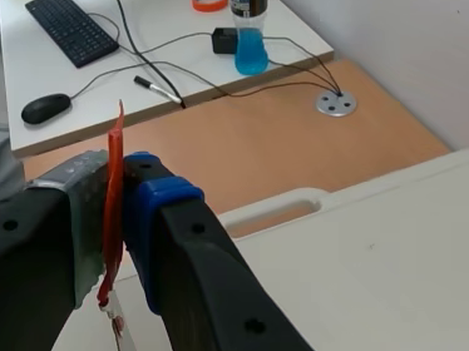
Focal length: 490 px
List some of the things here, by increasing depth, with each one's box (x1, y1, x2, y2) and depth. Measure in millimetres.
- black computer mouse: [21, 94, 71, 125], 1010 mm
- black power adapter: [212, 28, 238, 55], 1062 mm

